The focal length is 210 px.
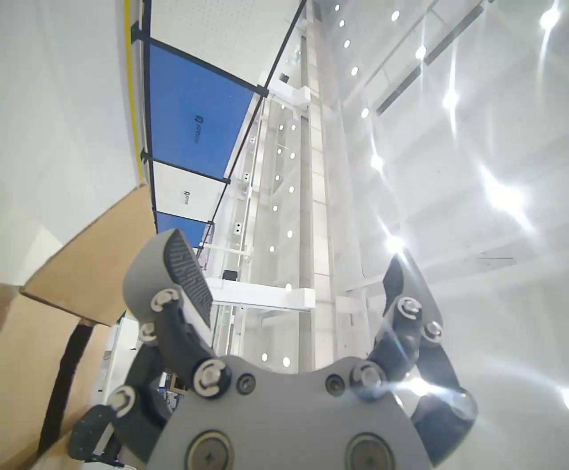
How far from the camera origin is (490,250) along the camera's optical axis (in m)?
2.837

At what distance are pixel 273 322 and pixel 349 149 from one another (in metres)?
5.341

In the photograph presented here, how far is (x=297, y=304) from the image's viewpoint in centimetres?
536.7

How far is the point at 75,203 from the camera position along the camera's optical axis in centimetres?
151.6

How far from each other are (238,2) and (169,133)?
61.35 inches

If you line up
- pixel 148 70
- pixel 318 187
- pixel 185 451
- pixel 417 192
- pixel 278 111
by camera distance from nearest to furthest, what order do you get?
pixel 185 451 < pixel 148 70 < pixel 417 192 < pixel 318 187 < pixel 278 111

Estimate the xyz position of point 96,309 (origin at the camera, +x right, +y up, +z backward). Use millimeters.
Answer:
(-244, -94, -253)

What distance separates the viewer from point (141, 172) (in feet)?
9.118

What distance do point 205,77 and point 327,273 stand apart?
4.795m

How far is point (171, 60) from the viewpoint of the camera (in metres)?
1.808

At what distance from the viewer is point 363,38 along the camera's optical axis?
17.782 ft

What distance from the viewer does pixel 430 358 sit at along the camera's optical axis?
0.244 feet

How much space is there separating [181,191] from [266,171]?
15.799 ft

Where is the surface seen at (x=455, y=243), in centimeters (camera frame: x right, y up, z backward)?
(257.2, -13.8, -321.9)

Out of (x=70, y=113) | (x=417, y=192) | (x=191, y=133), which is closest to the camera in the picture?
(x=70, y=113)

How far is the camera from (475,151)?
3070mm

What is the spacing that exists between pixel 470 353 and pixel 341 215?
375.4 centimetres

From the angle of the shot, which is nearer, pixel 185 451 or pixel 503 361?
pixel 185 451

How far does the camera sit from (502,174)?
2741 millimetres

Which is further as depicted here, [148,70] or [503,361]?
[503,361]

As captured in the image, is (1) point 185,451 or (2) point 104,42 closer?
(1) point 185,451

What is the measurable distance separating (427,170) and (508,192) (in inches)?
52.50

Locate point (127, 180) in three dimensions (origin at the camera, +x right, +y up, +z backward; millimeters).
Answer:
(-1898, 635, -2396)
